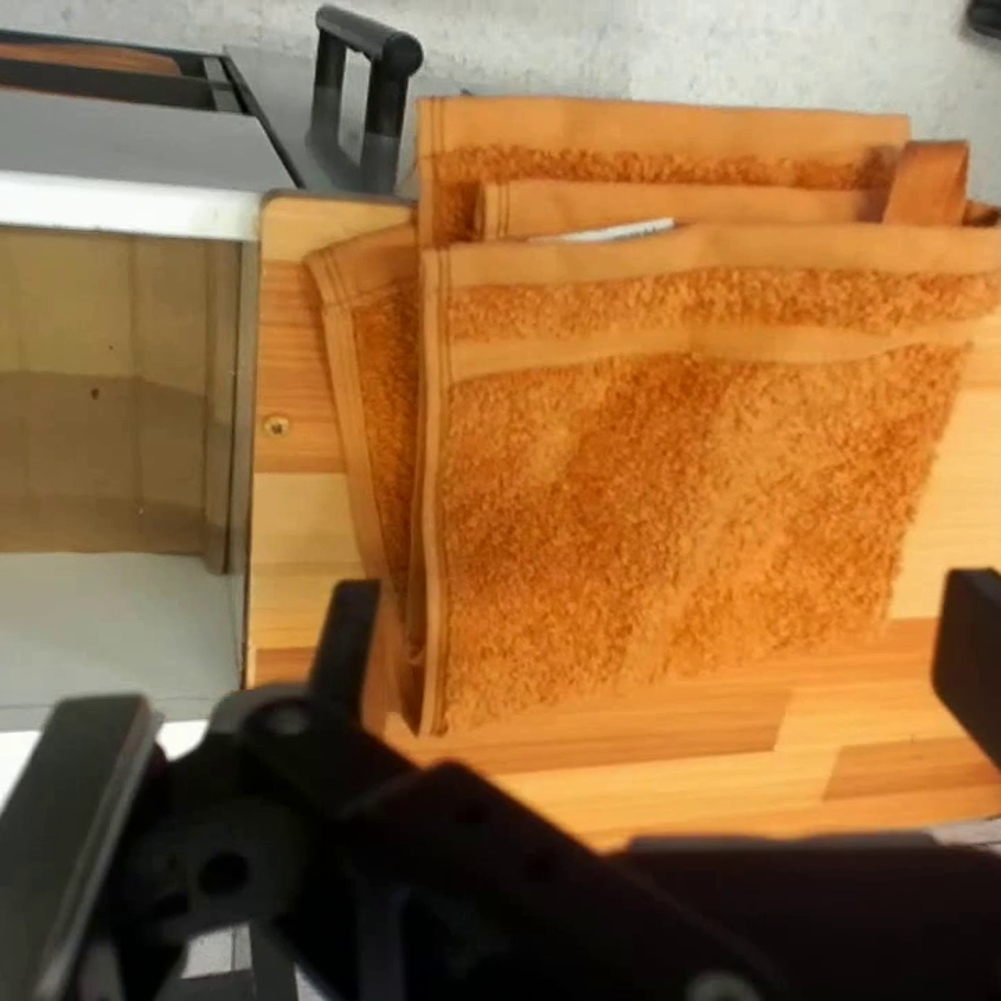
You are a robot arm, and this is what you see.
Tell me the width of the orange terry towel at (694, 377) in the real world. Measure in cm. 16.8 centimetres
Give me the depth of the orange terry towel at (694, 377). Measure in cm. 29.2 centimetres
